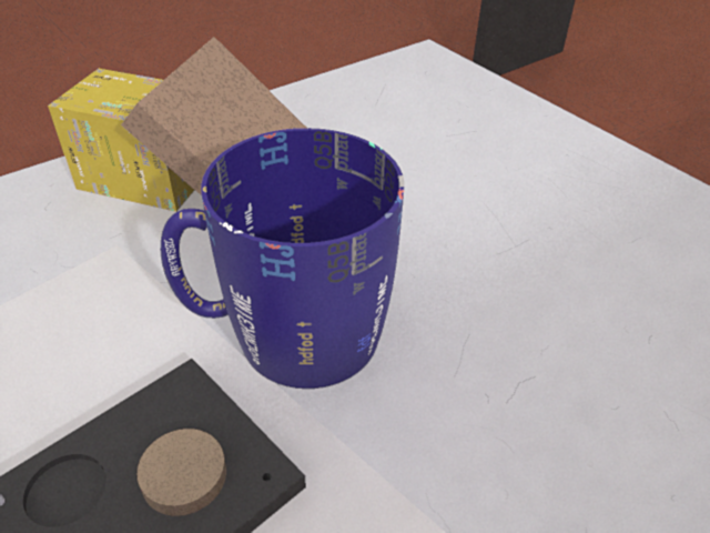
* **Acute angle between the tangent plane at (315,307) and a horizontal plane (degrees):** 88 deg
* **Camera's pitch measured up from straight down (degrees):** 47 deg
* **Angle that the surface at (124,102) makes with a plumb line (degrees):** 90 deg
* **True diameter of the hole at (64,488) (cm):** 3.7 cm
